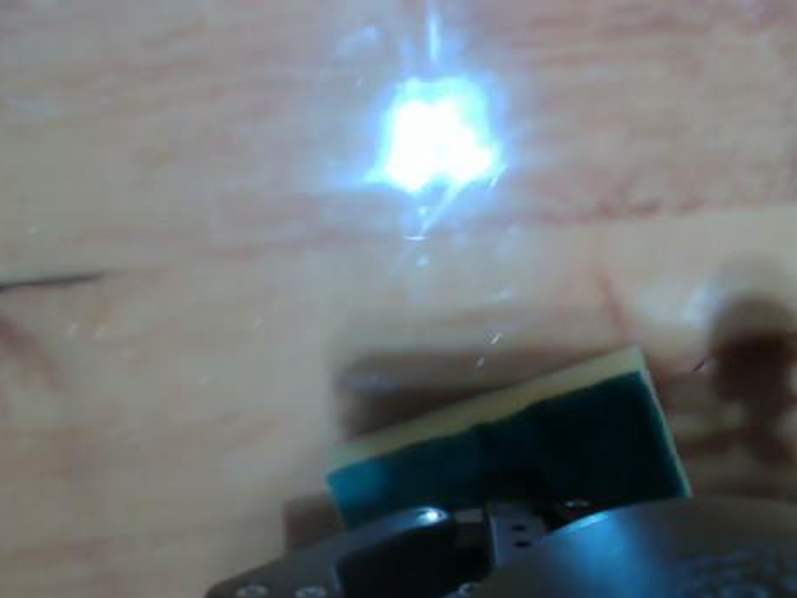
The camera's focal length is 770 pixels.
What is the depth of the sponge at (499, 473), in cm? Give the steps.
True size ~ 8.7 cm
Endpoints: (344, 524), (663, 420)
Size in pixels = sqrt((663 - 344)**2 + (524 - 420)**2) = 336 px
Depth = focal length * true size / size in pixels = 770 * 8.7 / 336 = 19.9 cm
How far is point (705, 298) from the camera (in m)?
0.232
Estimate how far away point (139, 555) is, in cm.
24.0
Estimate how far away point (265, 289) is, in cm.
23.4
